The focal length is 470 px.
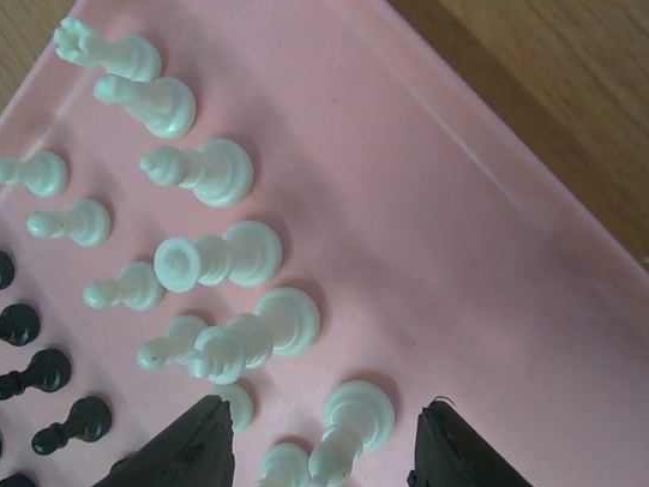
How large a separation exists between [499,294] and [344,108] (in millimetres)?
63

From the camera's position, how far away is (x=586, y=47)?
110 mm

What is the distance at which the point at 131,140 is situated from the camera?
0.499 feet

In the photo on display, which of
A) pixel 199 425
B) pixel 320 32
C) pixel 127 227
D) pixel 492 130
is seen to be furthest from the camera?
pixel 127 227

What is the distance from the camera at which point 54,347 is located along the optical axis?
0.17 meters

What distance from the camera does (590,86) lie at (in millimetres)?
110

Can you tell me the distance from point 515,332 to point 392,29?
0.265ft

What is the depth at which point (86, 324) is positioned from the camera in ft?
0.54

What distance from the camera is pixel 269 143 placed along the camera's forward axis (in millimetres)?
136

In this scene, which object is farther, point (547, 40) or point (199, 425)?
point (547, 40)

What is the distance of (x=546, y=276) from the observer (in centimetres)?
11.3

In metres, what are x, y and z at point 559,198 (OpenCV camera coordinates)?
(0.052, -0.010, 0.104)

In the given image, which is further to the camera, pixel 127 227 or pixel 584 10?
pixel 127 227

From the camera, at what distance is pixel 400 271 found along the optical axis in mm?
125

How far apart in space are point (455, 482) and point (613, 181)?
0.266ft

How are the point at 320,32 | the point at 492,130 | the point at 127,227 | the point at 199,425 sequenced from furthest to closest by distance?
the point at 127,227 > the point at 320,32 > the point at 492,130 > the point at 199,425

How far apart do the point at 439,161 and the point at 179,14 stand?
3.57 inches

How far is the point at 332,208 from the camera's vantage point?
5.15 inches

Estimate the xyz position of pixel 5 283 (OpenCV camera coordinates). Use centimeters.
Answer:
(-11.9, 1.5, 17.2)

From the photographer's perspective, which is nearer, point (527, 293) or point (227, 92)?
point (527, 293)

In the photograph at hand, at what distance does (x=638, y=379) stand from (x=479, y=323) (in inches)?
1.47

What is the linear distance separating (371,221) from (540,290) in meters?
0.05

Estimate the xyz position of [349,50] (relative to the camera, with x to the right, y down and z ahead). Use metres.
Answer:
(0.007, -0.051, 0.126)
